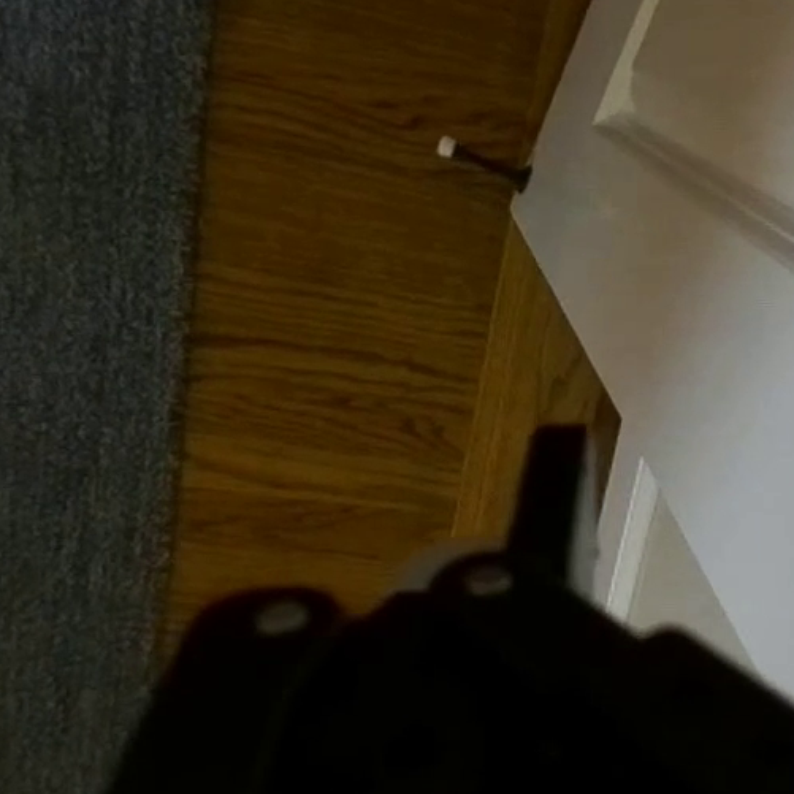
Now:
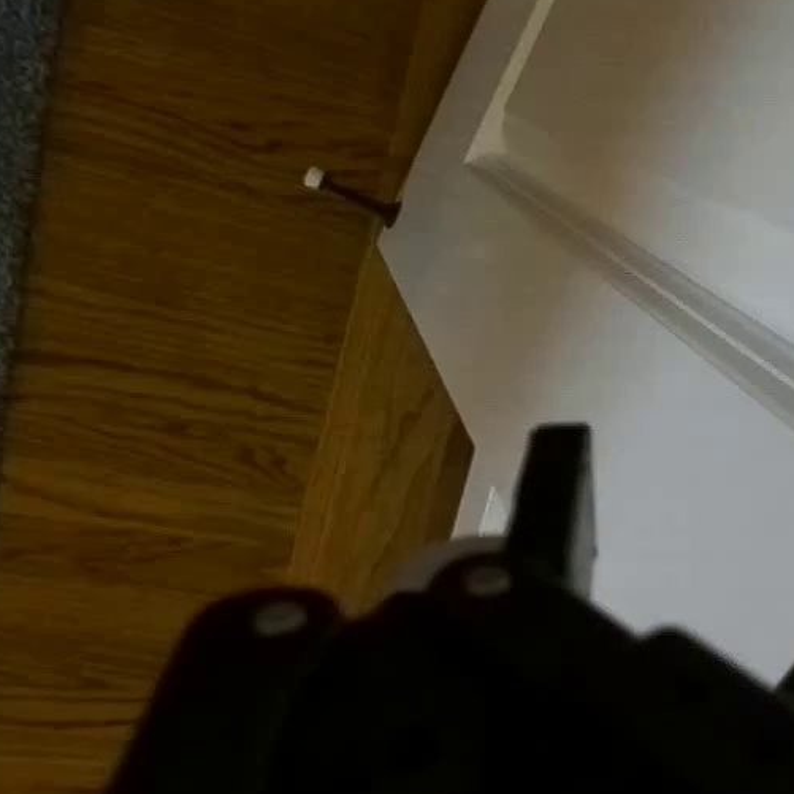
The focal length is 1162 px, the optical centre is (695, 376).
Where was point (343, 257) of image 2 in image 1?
[489, 228]
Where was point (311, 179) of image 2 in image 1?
[444, 149]
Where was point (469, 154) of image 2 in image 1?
[598, 115]
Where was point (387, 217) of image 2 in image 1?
[520, 184]
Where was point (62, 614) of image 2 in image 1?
[246, 580]
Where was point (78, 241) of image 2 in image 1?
[241, 227]
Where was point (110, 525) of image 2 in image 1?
[285, 496]
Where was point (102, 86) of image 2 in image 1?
[254, 75]
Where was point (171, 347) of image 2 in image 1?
[332, 324]
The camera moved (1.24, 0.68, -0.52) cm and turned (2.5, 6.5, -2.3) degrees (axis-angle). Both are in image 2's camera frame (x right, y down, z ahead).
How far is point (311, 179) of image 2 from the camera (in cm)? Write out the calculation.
In image 1: (444, 149)
Lens distortion: small
With the camera's turn undone = (444, 149) rotated by (-2.5, -6.5, 2.3) degrees = (313, 182)
Disparity in y = 182 - 179 = 3 px, too small to triangulate
Depth by eye ~ 100.3 cm
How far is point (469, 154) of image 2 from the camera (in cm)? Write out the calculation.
In image 1: (598, 115)
Lens distortion: small
With the camera's turn undone = (598, 115) rotated by (-2.5, -6.5, 2.3) degrees = (475, 158)
Disparity in x = 475 - 469 = 6 px, too small to triangulate
Depth by eye ~ 84.7 cm
